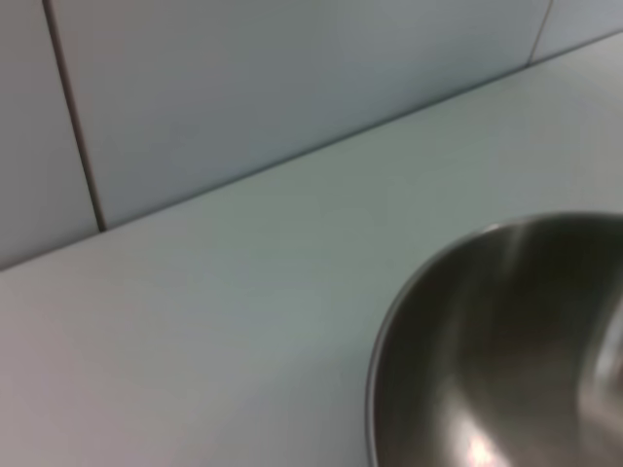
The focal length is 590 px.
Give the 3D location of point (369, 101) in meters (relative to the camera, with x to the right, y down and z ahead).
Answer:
(0.046, -0.097, 0.427)

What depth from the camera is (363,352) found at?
0.303 m

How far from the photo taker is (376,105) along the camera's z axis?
0.433 metres

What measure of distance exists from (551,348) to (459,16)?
25.6 centimetres

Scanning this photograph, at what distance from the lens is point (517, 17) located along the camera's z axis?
47.2cm

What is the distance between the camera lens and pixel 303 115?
1.295ft

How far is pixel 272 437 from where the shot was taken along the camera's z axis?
0.269m

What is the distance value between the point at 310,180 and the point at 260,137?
43 mm

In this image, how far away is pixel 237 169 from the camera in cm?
38.8

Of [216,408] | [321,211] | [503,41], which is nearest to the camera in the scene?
[216,408]

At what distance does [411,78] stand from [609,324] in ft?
0.761

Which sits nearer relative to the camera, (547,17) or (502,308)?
(502,308)

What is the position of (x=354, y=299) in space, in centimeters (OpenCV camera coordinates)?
(2.8, 3.5, 32.7)

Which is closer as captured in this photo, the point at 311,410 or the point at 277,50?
the point at 311,410

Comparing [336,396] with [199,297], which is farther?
[199,297]

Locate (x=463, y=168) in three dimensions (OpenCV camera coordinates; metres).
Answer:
(0.111, -0.047, 0.414)

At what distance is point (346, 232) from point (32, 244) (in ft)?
0.587

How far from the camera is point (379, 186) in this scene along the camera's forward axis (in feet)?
1.296

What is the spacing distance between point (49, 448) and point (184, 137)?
17.8 cm

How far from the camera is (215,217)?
0.365 meters

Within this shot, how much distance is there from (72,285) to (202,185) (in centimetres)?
10.2

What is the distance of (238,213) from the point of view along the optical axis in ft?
1.209

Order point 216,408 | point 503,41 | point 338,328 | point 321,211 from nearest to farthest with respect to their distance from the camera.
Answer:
point 216,408 → point 338,328 → point 321,211 → point 503,41
